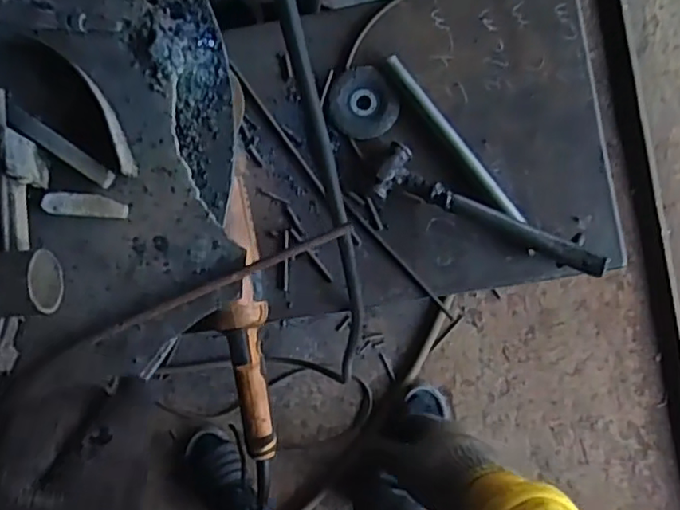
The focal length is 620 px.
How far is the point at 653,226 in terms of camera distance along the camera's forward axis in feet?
3.668

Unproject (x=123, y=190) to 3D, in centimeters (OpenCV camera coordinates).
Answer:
(-12.0, -3.6, 34.0)

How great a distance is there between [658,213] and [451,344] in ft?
1.413

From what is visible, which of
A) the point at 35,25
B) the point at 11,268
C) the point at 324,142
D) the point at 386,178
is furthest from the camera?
the point at 386,178

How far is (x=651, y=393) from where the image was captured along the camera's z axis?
1.127 meters

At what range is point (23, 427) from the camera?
24.8 cm

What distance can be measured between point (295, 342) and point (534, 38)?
0.699m

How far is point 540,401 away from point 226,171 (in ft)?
3.090

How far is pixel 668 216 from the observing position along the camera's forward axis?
1.133 m

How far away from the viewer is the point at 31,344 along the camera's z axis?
1.094 ft

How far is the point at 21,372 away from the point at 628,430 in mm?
1082

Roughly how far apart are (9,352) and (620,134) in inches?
43.29

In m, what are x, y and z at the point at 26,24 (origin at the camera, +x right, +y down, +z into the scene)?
(-0.180, -0.132, 0.349)

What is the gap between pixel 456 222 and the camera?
642mm

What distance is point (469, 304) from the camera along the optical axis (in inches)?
45.31

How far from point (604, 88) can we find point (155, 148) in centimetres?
103.9

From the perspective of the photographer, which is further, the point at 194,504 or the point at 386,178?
the point at 194,504

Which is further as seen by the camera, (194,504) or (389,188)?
(194,504)

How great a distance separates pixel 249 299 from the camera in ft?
1.961

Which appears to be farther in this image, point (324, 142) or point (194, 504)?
point (194, 504)

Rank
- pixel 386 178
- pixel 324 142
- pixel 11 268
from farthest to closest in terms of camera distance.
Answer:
pixel 386 178
pixel 324 142
pixel 11 268

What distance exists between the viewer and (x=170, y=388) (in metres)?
1.154

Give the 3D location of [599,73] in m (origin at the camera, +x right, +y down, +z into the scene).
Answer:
(0.475, -0.333, 1.160)
